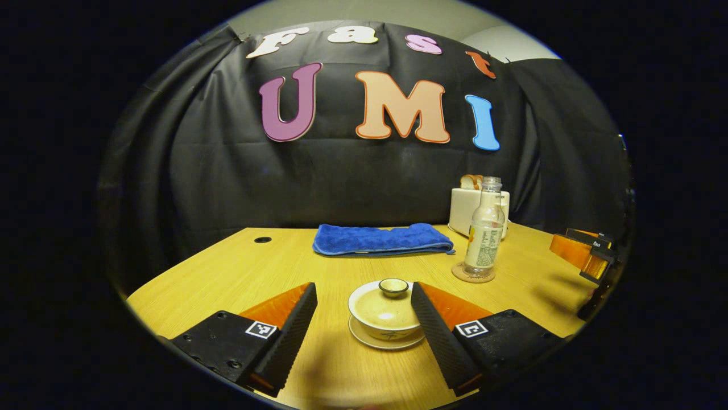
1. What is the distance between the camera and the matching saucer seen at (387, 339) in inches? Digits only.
5.0
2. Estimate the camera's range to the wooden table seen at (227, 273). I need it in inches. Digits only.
9.9
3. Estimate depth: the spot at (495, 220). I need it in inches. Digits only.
9.8
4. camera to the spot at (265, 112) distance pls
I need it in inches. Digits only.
19.8
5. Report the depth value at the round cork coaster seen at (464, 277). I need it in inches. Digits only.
10.4
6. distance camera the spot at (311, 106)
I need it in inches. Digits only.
18.0
